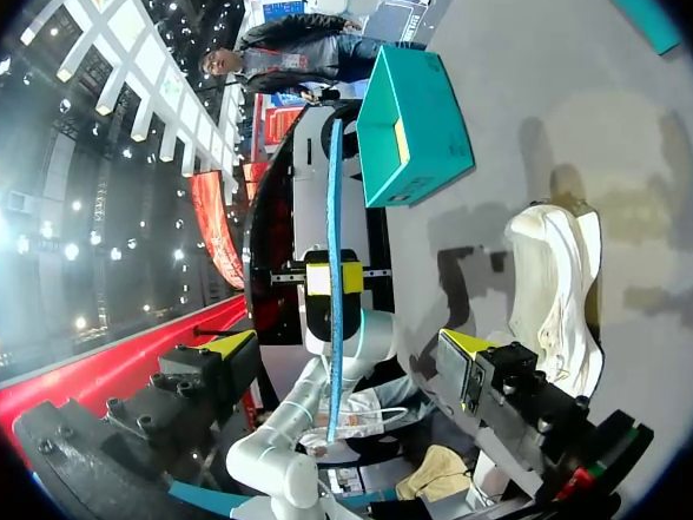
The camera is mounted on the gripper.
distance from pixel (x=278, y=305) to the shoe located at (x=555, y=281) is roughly 2.87 m
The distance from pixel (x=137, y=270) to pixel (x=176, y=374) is 6.26 m.
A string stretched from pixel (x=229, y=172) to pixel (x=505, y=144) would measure 7.34 m.
